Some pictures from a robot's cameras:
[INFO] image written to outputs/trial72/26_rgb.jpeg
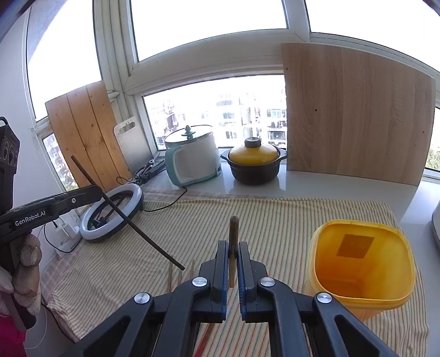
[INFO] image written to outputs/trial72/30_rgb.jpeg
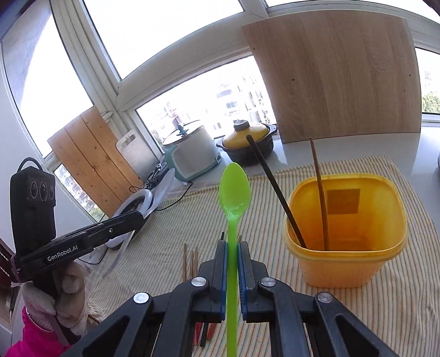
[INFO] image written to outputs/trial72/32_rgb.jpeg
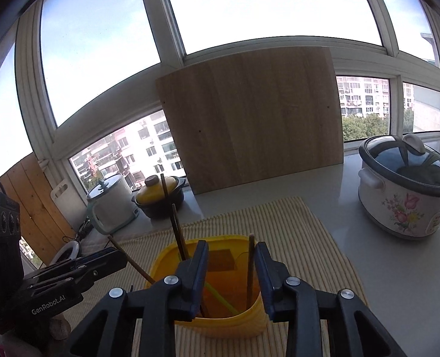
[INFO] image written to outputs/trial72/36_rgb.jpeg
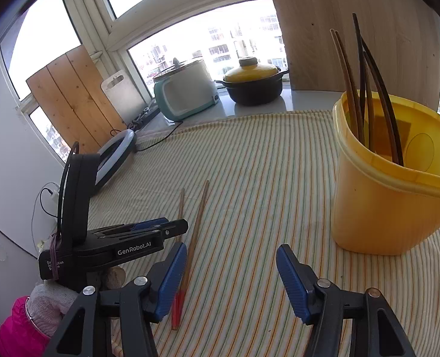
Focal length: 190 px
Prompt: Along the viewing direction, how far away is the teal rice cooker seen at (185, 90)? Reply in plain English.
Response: About 464 mm.

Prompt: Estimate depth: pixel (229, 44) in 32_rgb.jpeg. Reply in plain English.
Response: 498 mm or so.

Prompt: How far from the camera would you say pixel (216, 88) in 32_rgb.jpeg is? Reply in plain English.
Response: Its depth is about 494 mm.

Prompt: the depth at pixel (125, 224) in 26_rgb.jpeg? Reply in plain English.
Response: Looks like 435 mm.

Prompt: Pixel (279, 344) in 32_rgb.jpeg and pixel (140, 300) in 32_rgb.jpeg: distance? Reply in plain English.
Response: I get 249 mm.

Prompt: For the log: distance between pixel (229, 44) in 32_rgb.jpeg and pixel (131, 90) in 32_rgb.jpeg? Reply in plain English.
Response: Looks like 356 mm.

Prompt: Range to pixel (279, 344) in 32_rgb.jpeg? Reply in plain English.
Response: Somewhere near 177 mm.

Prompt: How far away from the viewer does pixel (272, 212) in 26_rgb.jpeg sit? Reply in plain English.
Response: Maybe 426 mm.

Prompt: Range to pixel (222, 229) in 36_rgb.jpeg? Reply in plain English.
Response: Looks like 236 mm.

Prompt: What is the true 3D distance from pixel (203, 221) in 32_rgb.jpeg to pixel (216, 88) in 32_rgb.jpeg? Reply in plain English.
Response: Approximately 377 mm.

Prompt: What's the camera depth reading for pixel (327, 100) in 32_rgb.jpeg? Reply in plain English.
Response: Looks like 478 mm.

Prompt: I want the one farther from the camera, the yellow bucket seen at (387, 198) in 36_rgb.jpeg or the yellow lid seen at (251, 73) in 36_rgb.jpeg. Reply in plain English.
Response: I'd go with the yellow lid.

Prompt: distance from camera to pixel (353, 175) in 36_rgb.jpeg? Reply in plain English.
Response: Somewhere near 99 mm.

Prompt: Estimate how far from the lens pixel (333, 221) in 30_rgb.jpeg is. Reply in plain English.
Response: Pixel (333, 221) in 30_rgb.jpeg sits about 243 mm away.

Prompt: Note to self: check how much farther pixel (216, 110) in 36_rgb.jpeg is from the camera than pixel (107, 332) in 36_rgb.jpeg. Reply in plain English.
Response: Roughly 454 mm.

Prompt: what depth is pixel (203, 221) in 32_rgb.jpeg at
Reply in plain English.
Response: It's roughly 484 mm from the lens.

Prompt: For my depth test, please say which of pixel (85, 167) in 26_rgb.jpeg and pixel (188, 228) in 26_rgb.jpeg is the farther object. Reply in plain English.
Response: I'd go with pixel (85, 167) in 26_rgb.jpeg.

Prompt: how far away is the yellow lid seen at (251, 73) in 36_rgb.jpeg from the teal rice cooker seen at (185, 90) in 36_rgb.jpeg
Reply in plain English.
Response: Roughly 181 mm.

